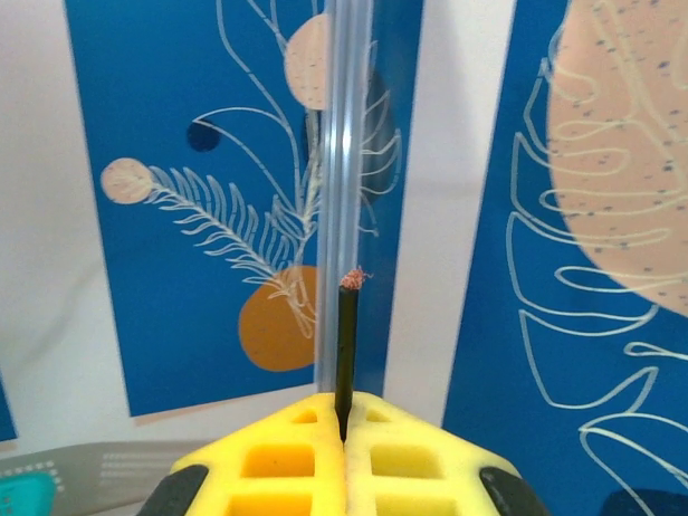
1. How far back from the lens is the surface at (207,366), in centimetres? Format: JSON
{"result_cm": 57.7}
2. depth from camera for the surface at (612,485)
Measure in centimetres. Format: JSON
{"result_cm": 24.6}
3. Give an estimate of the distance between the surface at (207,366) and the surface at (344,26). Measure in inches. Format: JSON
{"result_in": 17.6}
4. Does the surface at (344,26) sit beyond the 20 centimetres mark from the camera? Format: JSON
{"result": true}
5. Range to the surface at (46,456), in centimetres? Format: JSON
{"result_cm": 53.8}
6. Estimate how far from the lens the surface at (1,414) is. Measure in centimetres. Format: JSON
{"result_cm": 50.1}
